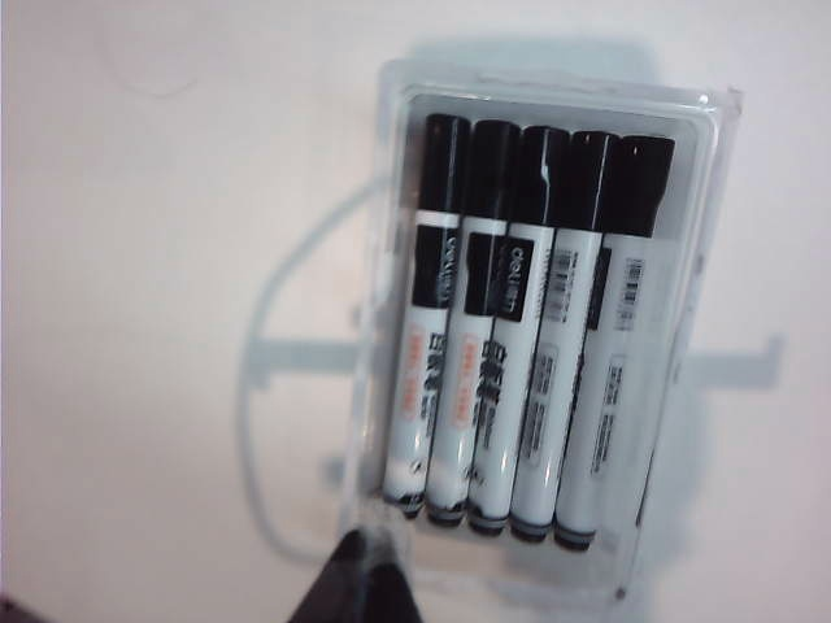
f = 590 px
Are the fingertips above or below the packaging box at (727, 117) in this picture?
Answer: below
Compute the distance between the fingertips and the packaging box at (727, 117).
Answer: approx. 18.0cm
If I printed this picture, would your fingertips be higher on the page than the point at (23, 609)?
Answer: yes
